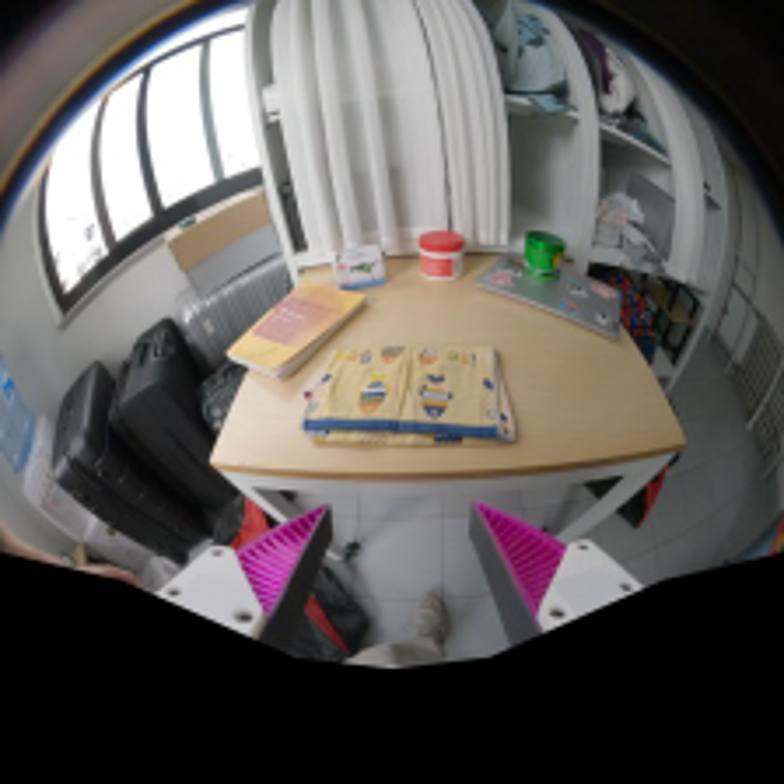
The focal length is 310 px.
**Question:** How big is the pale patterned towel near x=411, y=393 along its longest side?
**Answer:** Roughly 276 millimetres.

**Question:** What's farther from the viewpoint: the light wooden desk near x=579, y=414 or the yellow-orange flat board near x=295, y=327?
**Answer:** The yellow-orange flat board.

